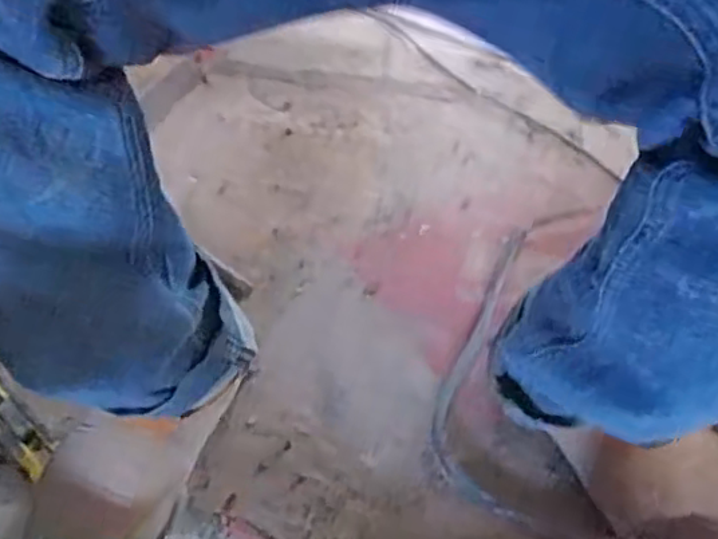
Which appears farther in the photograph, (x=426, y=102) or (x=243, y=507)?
(x=426, y=102)

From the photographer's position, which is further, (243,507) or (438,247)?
(438,247)

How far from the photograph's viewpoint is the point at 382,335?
0.595m

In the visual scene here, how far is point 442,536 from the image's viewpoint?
460mm

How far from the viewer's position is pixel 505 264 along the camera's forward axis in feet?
2.111

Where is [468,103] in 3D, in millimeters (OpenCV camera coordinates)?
(126, -192, 879)

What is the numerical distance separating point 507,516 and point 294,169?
0.430 metres

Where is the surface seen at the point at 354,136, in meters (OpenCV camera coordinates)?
(-0.005, -0.145, 0.817)

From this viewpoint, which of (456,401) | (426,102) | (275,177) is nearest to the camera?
(456,401)

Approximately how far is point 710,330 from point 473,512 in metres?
0.245

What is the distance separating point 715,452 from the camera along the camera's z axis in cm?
46.5

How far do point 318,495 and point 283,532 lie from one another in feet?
0.113

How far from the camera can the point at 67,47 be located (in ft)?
0.813

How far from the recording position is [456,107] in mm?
874

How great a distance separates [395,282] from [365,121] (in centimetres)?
25.9

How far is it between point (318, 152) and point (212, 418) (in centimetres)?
38.6

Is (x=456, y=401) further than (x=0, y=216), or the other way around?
(x=456, y=401)

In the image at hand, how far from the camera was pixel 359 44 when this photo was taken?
945mm

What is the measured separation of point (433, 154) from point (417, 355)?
0.286 metres

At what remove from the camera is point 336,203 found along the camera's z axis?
72.4 centimetres

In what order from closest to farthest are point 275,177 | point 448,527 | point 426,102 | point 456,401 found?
point 448,527, point 456,401, point 275,177, point 426,102

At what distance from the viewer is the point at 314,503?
48.0cm

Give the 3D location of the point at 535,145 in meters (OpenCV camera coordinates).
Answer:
(0.184, -0.130, 0.797)
